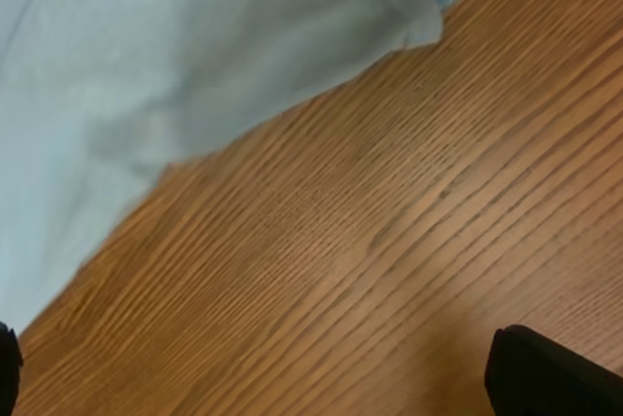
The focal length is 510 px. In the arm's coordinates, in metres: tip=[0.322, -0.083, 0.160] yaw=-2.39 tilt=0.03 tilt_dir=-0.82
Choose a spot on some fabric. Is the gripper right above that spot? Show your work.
Fabric: at (30, 41)
Where the gripper would land: (254, 107)
Error right in the image ~ -0.106 m
Error up in the image ~ 0.031 m
Image right, in the arm's axes = (cos(yaw), sin(yaw)) = (cos(-2.39), sin(-2.39)) = (-0.731, -0.683)
Image up, in the arm's axes = (-sin(yaw), cos(yaw)) = (0.683, -0.731)
Move = error right * image right + error up * image up = -0.106 * (-0.731, -0.683) + 0.031 * (0.683, -0.731) = (0.099, 0.050) m
Goal = tip + move = (0.322, -0.083) + (0.099, 0.050) = (0.421, -0.033) m
Length of the move = sqrt(0.099**2 + 0.050**2) = 0.111 m
Lined up (within 0.02 m)? 0.111 >= 0.02, so no
